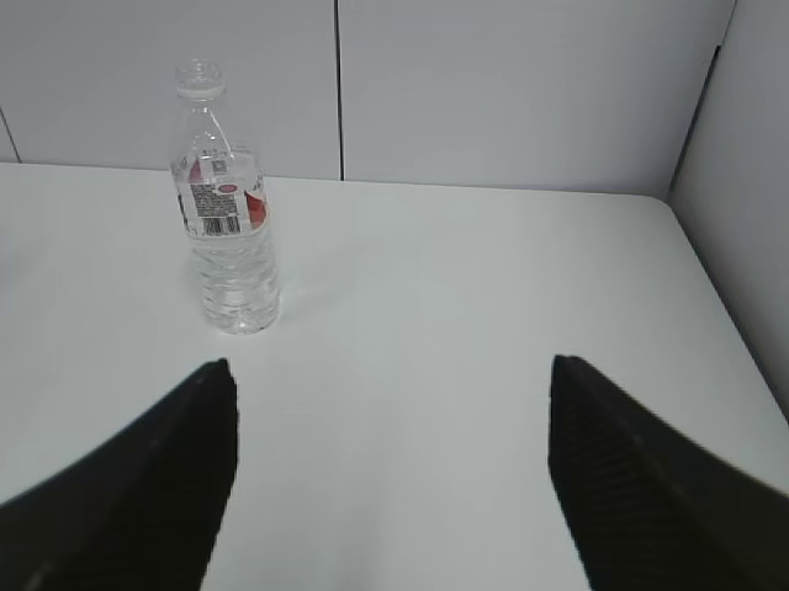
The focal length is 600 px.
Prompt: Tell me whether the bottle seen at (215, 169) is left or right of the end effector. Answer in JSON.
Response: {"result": "left"}

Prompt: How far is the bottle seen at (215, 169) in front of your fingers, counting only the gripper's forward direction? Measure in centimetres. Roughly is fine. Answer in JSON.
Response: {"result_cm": 33}

